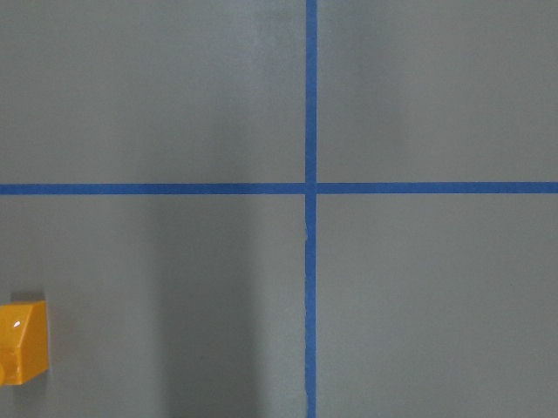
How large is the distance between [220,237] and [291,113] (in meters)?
0.129

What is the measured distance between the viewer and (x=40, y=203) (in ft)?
1.219

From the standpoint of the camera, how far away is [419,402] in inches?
14.14

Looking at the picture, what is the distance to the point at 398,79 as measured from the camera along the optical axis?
359 millimetres

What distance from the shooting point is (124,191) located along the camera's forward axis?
368 mm

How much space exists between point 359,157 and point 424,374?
0.203 metres

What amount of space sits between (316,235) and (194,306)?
0.418 feet

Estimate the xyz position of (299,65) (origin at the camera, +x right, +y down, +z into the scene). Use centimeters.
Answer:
(1.7, -12.8, 36.2)

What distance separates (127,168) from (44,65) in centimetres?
12.3

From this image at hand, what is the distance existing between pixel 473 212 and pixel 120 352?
0.342m

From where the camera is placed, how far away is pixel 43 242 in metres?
0.371

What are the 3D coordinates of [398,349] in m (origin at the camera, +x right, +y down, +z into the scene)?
(0.105, 0.127, 0.360)

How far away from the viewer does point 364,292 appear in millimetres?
361

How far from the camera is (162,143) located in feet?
1.204

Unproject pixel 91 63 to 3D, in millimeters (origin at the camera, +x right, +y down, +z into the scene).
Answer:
(-172, -133, 369)

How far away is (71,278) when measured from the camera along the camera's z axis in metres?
0.371

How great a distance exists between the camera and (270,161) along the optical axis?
0.363 metres

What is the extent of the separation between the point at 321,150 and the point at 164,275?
0.182 metres
